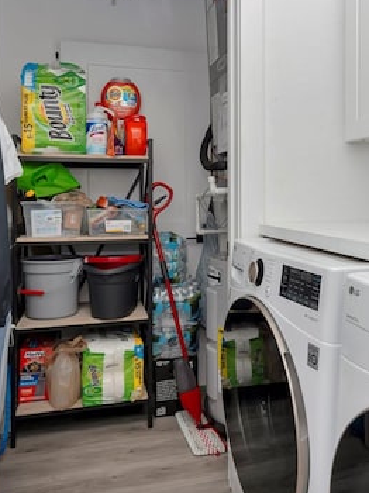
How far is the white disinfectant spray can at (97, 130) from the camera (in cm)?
216.4
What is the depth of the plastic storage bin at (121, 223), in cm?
221.3
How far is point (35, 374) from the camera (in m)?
2.121
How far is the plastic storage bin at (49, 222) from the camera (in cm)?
210.9
